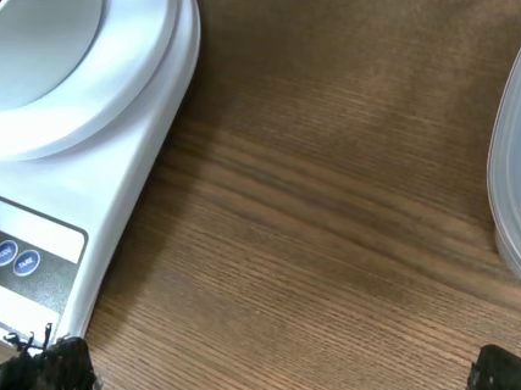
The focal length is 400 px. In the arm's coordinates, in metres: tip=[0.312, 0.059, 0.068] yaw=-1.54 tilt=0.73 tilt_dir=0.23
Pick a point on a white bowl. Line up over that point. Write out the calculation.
White bowl: pixel (15, 57)
Going straight down, the gripper lands at: (319, 349)
Error right in the picture ≈ -0.107 m
Error up in the picture ≈ 0.105 m
Picture right, in the arm's axes = (cos(yaw), sin(yaw)) = (cos(-1.54), sin(-1.54)) = (0.031, -1.000)
Picture up, in the arm's axes = (-sin(yaw), cos(yaw)) = (1.000, 0.031)
Move = error right × picture right + error up × picture up = -0.107 × (0.031, -1.000) + 0.105 × (1.000, 0.031) = (0.102, 0.110) m
Target = tip + move = (0.312, 0.059) + (0.102, 0.110) = (0.414, 0.169) m
Distance to move = √(0.102² + 0.110²) = 0.150 m
Lined up already (within 0.02 m)? 0.150 ≥ 0.02, so no
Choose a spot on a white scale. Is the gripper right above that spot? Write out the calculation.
White scale: pixel (23, 177)
Going straight down, the gripper lands at: (319, 349)
Error right in the picture ≈ -0.142 m
Error up in the picture ≈ 0.078 m
Picture right, in the arm's axes = (cos(yaw), sin(yaw)) = (cos(-1.54), sin(-1.54)) = (0.031, -1.000)
Picture up, in the arm's axes = (-sin(yaw), cos(yaw)) = (1.000, 0.031)
Move = error right × picture right + error up × picture up = -0.142 × (0.031, -1.000) + 0.078 × (1.000, 0.031) = (0.074, 0.144) m
Target = tip + move = (0.312, 0.059) + (0.074, 0.144) = (0.386, 0.203) m
Distance to move = √(0.074² + 0.144²) = 0.162 m
Lined up (within 0.02 m)? 0.162 ≥ 0.02, so no
